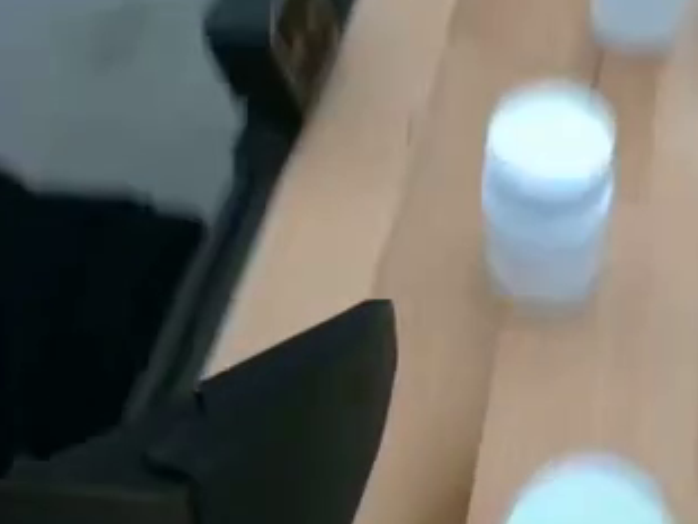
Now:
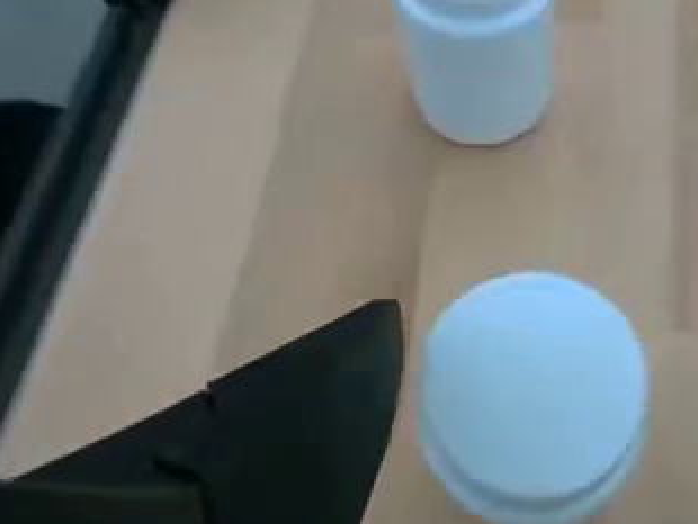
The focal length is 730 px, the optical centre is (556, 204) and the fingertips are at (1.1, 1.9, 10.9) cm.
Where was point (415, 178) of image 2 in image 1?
[484, 338]
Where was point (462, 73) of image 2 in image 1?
[532, 264]
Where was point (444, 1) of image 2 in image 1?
[524, 213]
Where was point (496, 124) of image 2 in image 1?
[554, 304]
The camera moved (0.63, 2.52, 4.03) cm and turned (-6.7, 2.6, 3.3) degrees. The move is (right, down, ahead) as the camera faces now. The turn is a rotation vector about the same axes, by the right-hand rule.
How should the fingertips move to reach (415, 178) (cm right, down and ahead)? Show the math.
Match in image 1: (484, 338)
Lens distortion: small
Corrected for the turn = (484, 338) rotated by (6.7, -2.6, -3.3) degrees = (457, 257)
Disparity in y = 257 - 178 = 79 px
Pixels from centre = 257 - 204 = 53 px
Depth = (focal length * move down - pixels from centre * move ahead) / disparity = (730 * 2.52 - 53 * 4.03) / 79 = (1839.6 - 213.59) / 79 = 1626.01 / 79 = 20.6 cm
Right of the camera = (x - centre x) * depth / focal length = (415 - 556) * 20.6 / 730 = -4.0 cm
Down from the camera = (y - centre y) * depth / focal length = (178 - 204) * 20.6 / 730 = -0.7 cm
Offset = (right, down, depth) - fingertips = (-4.0, -0.7, 20.6) - (1.1, 1.9, 10.9) = (-5.1, -2.6, 9.7) cm
If I closed now, would that point be between the fingertips? no
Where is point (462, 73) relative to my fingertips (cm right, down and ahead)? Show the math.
Match in image 1: (532, 264)
Lens distortion: small
Corrected for the turn = (532, 264) rotated by (6.7, -2.6, -3.3) degrees = (500, 181)
Disparity in y = 181 - 73 = 108 px
Pixels from centre = 181 - 204 = -23 px
Depth = (focal length * move down - pixels from centre * move ahead) / disparity = (730 * 2.52 - (-23) * 4.03) / 108 = (1839.6 - (-92.69)) / 108 = 1932.29 / 108 = 17.9 cm
Right of the camera = (x - centre x) * depth / focal length = (462 - 556) * 17.9 / 730 = -2.3 cm
Down from the camera = (y - centre y) * depth / focal length = (73 - 204) * 17.9 / 730 = -3.2 cm
Offset = (right, down, depth) - fingertips = (-2.3, -3.2, 17.9) - (1.1, 1.9, 10.9) = (-3.4, -5.1, 7.0) cm
If I closed now, would that point be between the fingertips? no
